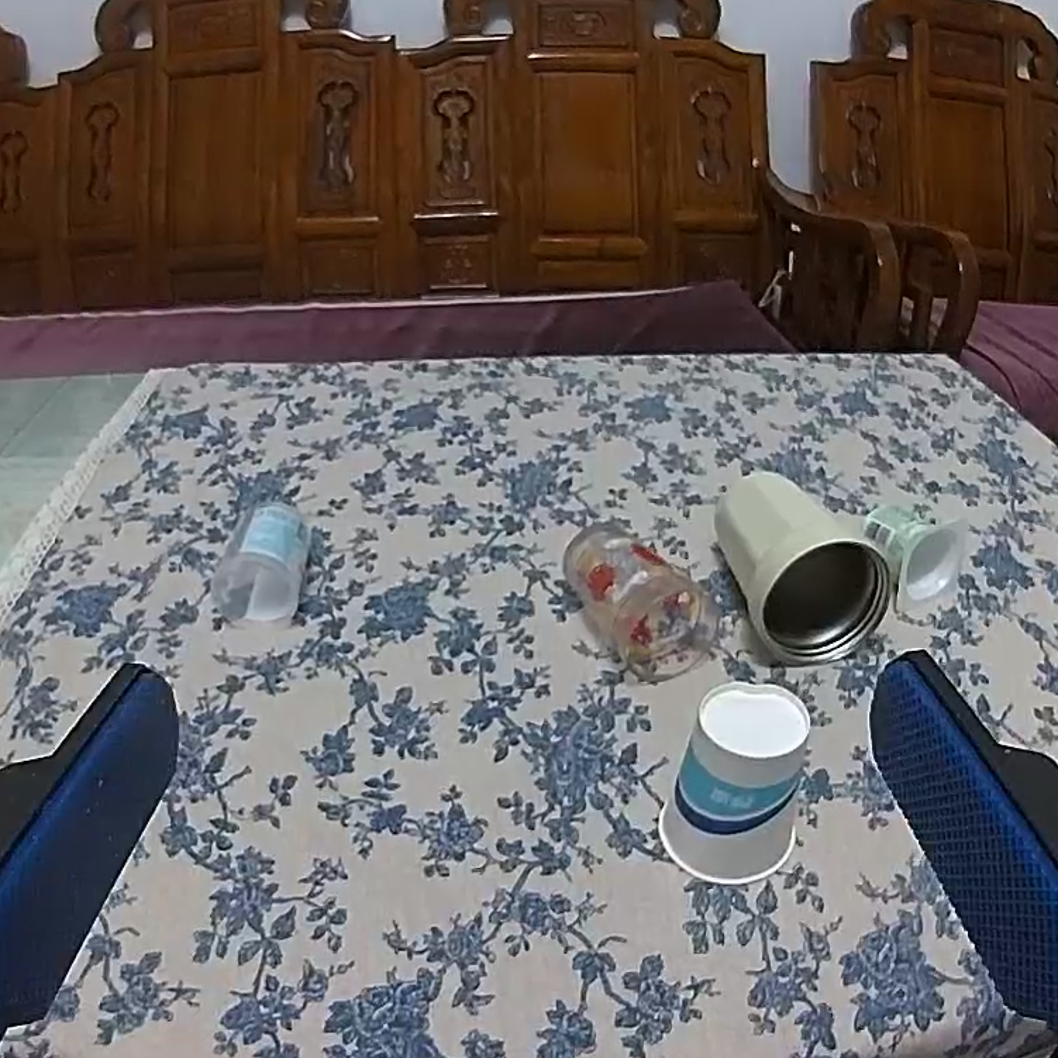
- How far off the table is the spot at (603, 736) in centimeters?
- Its height is 0.0 cm.
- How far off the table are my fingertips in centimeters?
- I'd estimate 27.8 cm.
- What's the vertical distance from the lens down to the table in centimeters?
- It's 36.6 cm up.
